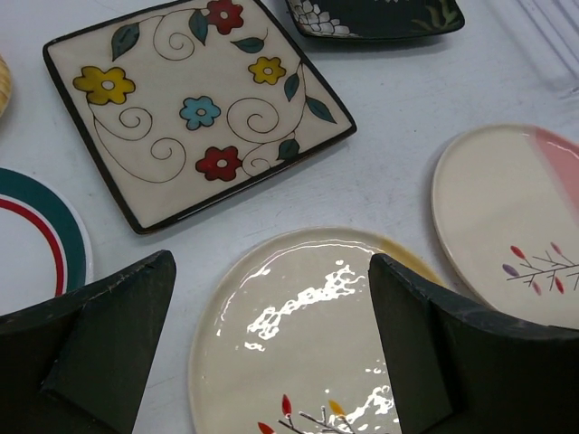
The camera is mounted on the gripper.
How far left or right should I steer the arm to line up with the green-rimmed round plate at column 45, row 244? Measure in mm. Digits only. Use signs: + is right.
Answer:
-170
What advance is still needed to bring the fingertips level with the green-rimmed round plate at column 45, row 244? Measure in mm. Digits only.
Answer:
67
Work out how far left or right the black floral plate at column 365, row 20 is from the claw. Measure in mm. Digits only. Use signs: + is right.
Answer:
93
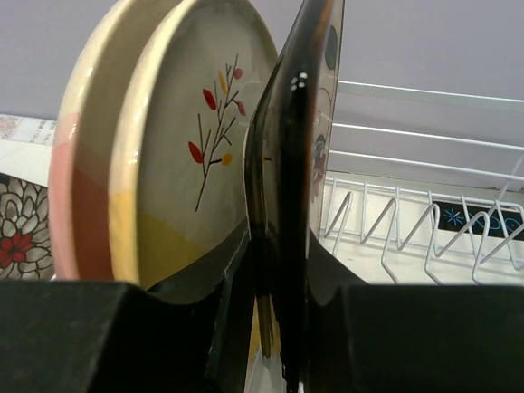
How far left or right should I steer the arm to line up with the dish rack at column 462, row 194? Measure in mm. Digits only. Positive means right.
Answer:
177
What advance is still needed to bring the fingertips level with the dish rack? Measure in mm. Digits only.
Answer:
133
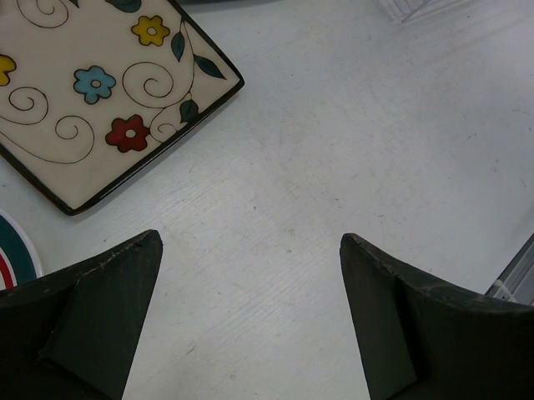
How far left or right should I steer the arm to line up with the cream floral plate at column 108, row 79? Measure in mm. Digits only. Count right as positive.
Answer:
-137
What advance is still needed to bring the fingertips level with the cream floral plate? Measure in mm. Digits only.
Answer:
197
